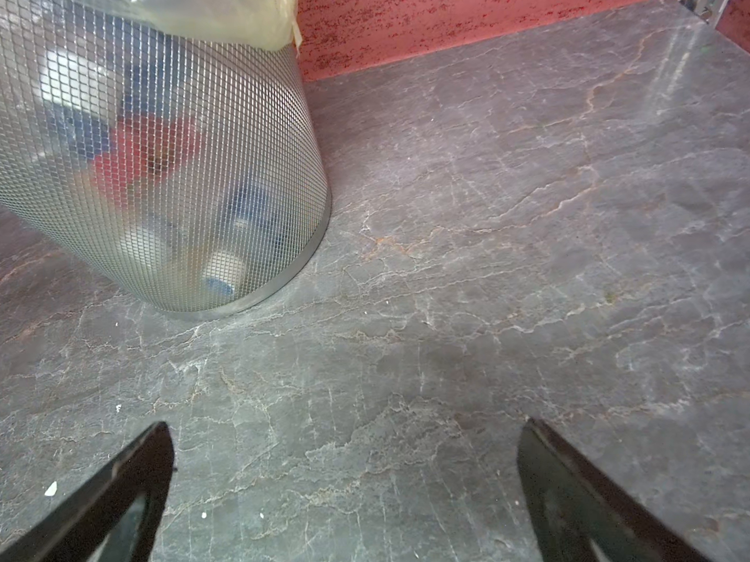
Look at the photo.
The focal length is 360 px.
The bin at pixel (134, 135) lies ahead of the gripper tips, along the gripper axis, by 0.13 meters.
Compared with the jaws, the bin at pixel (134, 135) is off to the left.
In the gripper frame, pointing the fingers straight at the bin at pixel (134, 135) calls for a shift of 0.10 meters left and 0.05 meters up.
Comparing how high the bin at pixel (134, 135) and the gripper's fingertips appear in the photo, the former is higher.
